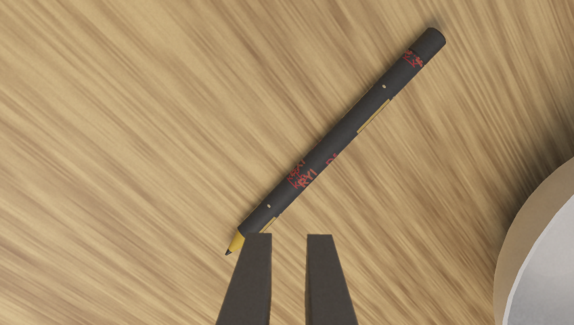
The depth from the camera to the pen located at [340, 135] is 0.202 m.
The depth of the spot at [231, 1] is 0.175 m.
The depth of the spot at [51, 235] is 0.194 m.
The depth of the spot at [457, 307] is 0.290 m.
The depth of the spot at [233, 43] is 0.182 m.
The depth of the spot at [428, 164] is 0.235 m.
